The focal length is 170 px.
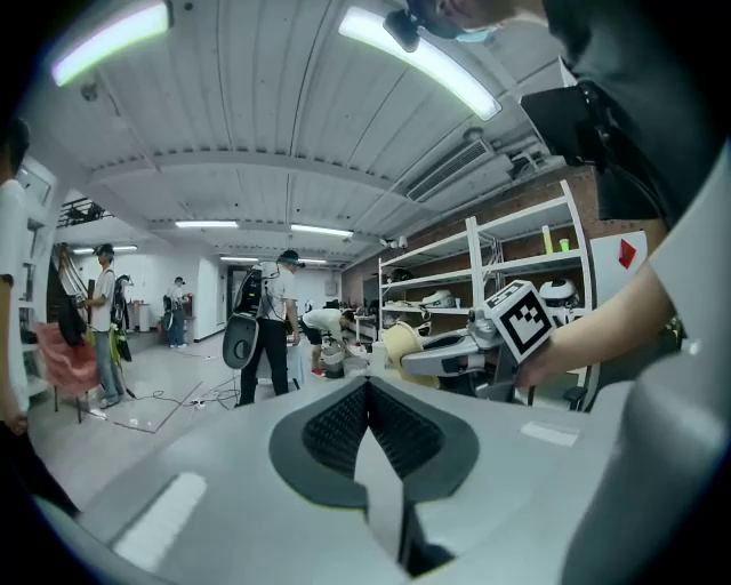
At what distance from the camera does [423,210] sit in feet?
10.386

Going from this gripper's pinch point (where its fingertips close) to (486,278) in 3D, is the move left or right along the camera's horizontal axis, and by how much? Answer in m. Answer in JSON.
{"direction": "right", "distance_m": 1.283}

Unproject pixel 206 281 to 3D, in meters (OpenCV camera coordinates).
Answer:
(-4.719, -0.335, 4.015)

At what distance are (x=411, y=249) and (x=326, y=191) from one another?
207.0cm

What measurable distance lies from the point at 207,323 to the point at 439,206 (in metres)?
6.507

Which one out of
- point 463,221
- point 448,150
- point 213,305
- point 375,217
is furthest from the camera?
point 213,305

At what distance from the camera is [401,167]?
2.037 m

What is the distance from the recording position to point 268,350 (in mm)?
1489

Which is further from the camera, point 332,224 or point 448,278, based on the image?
point 332,224

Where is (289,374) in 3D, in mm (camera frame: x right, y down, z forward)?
(-835, 889, 1693)

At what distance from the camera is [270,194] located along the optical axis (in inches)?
97.53

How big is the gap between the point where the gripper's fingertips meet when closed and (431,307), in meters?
2.320

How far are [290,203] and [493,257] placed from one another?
3.401m

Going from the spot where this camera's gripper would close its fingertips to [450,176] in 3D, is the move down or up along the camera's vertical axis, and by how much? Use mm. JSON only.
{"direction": "up", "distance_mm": 1481}

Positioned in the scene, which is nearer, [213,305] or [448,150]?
[448,150]

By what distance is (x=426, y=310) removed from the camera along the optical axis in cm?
223.7

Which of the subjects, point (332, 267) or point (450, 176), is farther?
point (332, 267)

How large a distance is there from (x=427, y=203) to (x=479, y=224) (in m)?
0.831

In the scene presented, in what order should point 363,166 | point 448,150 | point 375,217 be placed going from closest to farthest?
point 448,150 < point 363,166 < point 375,217

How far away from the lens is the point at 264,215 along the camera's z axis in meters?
3.125

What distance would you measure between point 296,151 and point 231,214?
226.7 centimetres

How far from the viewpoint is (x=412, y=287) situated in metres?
3.454

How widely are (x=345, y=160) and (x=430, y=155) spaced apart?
3.553 feet

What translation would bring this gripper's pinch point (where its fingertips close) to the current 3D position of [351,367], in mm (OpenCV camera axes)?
(-212, 974, 2153)

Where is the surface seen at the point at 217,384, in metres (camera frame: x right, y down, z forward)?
(-2.026, 1.253, 1.757)

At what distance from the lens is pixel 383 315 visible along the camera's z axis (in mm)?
3479

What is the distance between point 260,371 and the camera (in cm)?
154.6
